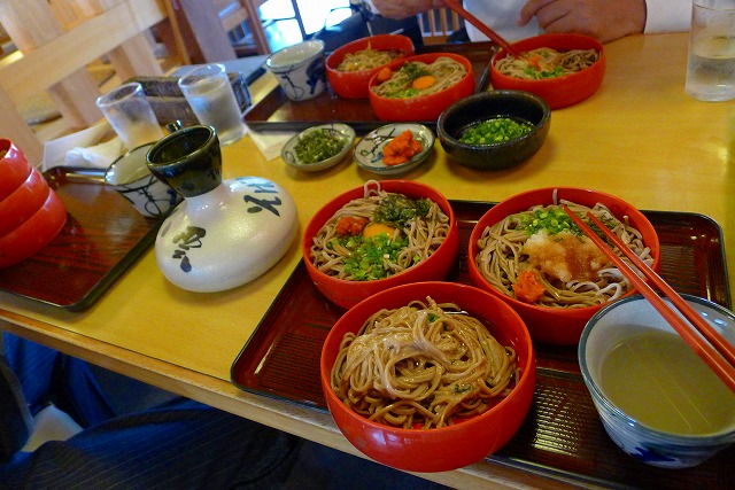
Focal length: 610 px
Is it the red lacquer bowl seen at (451,436) or the buckwheat noodle bowl seen at (425,352) that's farther from the camera?
Answer:
the buckwheat noodle bowl
the soba noodles seen at (423,366) or the tall water glass seen at (214,101) nearer to camera
Answer:
the soba noodles
Guess the length of the small black bowl seen at (489,111).
Answer:
104 millimetres
Tell me if the red lacquer bowl seen at (451,436) would slide into a 200 millimetres opening without touching the sides.
Answer:
yes
Looking at the buckwheat noodle bowl seen at (425,352), how wide is it?
Answer:
133 millimetres
Width of the white ceramic sake flask please.
Answer:
113 millimetres
